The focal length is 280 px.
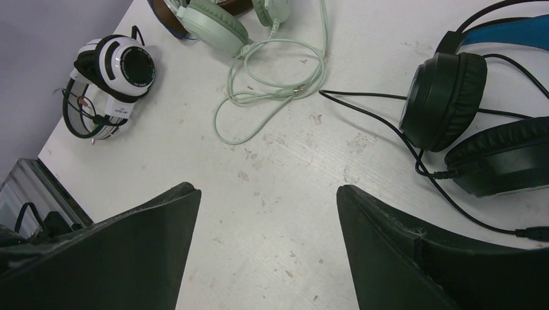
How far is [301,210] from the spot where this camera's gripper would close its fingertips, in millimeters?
233

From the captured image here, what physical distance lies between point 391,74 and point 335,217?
0.660 feet

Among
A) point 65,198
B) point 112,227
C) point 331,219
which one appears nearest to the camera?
point 112,227

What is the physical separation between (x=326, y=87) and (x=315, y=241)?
0.211 metres

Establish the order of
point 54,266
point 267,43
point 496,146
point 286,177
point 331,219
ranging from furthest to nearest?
1. point 267,43
2. point 286,177
3. point 331,219
4. point 496,146
5. point 54,266

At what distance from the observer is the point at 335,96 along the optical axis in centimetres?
39.1

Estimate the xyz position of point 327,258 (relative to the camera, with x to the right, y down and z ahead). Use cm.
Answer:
(6.8, 12.8, 34.6)

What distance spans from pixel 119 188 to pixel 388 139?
17.87 inches

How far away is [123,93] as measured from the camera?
0.473 meters

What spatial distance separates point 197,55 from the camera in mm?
505

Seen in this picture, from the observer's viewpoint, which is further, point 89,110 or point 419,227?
point 89,110

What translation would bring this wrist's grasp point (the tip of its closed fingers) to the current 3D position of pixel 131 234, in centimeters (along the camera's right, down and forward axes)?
(-3.8, 0.5, -6.8)

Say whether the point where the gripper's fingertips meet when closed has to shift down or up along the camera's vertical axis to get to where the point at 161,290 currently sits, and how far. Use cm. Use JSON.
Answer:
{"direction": "down", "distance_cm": 3.2}

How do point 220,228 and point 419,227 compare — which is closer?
point 419,227

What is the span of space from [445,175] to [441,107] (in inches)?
2.58

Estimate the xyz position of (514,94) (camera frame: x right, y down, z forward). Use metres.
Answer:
(0.271, -0.067, 0.311)

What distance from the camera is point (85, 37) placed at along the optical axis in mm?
611

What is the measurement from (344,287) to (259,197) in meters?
0.157

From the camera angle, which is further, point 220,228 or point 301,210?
point 220,228

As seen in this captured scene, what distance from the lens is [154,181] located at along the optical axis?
1.559 ft

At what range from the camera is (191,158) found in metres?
0.456

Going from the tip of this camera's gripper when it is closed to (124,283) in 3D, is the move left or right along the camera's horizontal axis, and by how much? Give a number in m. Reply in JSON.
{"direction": "left", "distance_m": 0.038}

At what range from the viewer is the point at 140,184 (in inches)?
19.08

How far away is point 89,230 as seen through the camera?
83mm

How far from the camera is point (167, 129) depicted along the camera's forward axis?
491 mm

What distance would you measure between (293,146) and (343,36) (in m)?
0.176

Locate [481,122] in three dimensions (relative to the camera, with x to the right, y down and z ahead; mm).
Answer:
(239, -37, 317)
